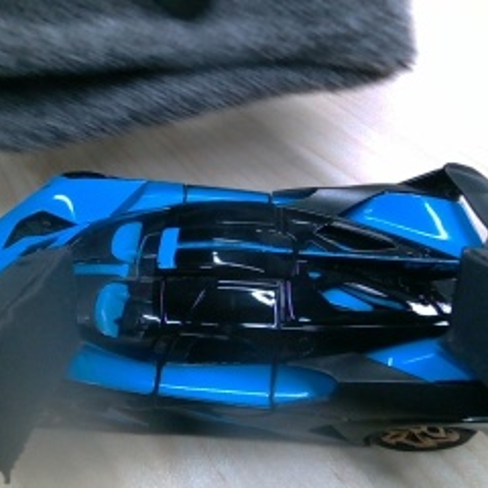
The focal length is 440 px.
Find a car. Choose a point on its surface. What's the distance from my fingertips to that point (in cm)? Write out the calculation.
Where the fingertips would meet: at (258, 269), depth ≈ 11.2 cm
Car: at (267, 299), depth ≈ 9.5 cm
Forward = object depth - fingertip depth = 9.5 - 11.2 = -1.7 cm
Right of the fingertips ≈ 0.1 cm
Down from the fingertips ≈ 0.6 cm
Distance = √(forward² + right² + down²) = √((-1.7)² + 0.1² + 0.6²) = 1.8 cm
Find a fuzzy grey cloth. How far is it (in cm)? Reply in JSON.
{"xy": [57, 72], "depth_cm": 12.6}
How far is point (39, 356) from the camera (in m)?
0.07
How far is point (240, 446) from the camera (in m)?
0.11
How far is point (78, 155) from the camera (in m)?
0.17
